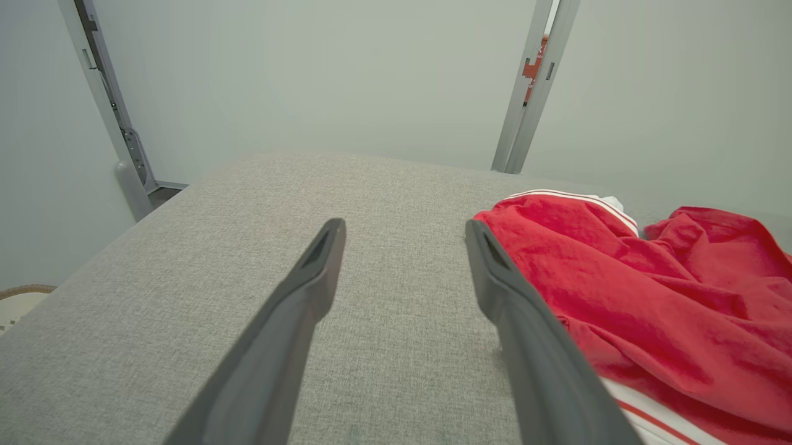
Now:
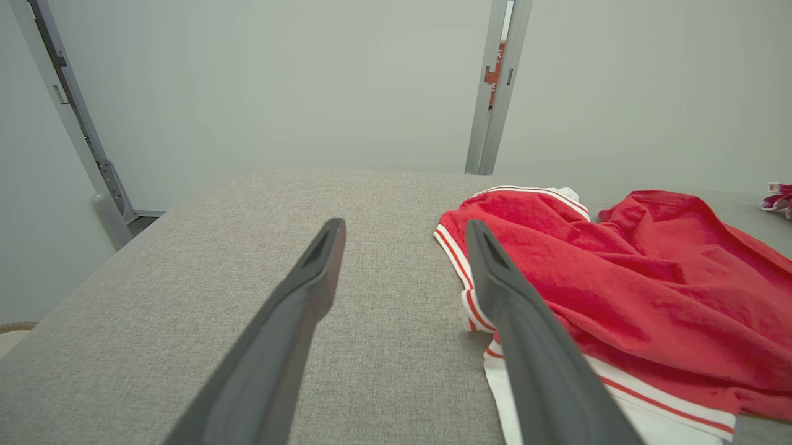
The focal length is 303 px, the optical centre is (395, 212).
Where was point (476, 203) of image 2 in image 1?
[513, 205]
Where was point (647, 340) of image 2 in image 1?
[708, 382]
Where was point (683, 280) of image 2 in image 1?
[746, 315]
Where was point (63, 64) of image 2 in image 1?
[94, 29]
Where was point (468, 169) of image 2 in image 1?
[494, 166]
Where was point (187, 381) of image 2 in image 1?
[197, 375]
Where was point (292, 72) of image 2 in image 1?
[322, 51]
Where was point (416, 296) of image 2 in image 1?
[445, 304]
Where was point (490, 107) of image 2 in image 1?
[525, 104]
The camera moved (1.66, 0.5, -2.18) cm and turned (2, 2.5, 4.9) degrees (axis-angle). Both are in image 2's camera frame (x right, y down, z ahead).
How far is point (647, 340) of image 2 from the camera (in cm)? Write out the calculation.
Same point in image 1: (708, 382)
Lens distortion: too large to triangulate
Depth ≈ 18.4 cm
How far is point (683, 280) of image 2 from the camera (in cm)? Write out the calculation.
Same point in image 1: (746, 315)
Lens distortion: too large to triangulate
Depth ≈ 22.5 cm
